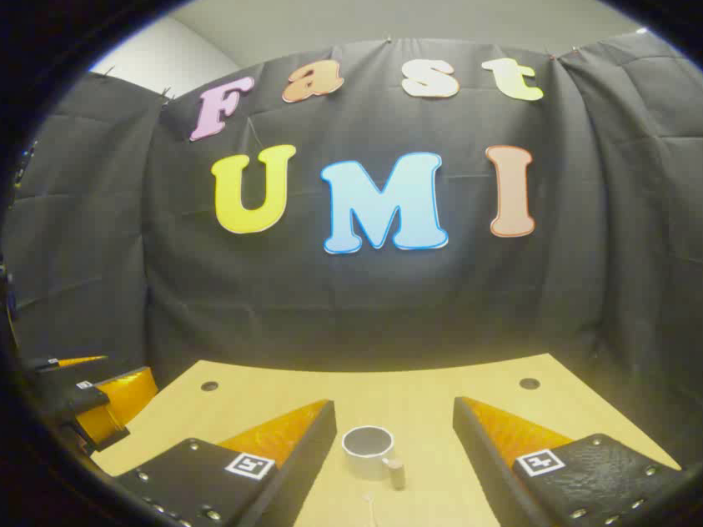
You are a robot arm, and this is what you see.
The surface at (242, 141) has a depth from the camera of 80 centimeters.
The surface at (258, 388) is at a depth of 62 centimeters.
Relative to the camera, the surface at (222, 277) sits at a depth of 85 centimeters.
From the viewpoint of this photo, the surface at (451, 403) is 50 centimeters away.
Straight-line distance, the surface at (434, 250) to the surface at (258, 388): 66 centimeters.
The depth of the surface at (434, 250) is 74 centimeters.
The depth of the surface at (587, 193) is 59 centimeters.
